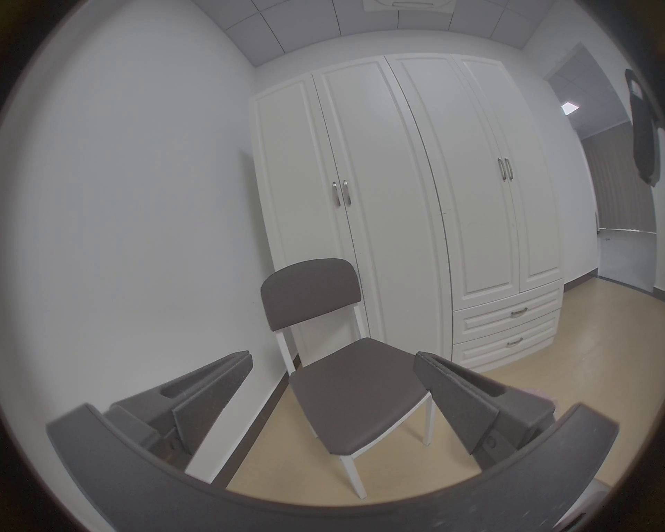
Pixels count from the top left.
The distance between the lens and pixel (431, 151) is 0.632 metres.
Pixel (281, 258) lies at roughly 0.840 metres from the camera.
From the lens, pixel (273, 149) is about 0.763 metres away.
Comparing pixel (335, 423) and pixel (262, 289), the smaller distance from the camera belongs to pixel (335, 423).
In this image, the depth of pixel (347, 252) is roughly 0.774 metres.
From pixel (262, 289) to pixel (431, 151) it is 0.876 metres.
